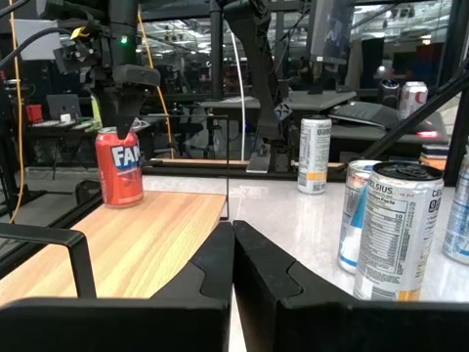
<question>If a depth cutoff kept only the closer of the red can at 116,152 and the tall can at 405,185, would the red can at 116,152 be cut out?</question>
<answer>Yes.</answer>
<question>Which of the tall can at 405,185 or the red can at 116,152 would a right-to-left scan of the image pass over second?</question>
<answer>The red can.</answer>
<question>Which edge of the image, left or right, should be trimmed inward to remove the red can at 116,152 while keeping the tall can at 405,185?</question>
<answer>Left.</answer>
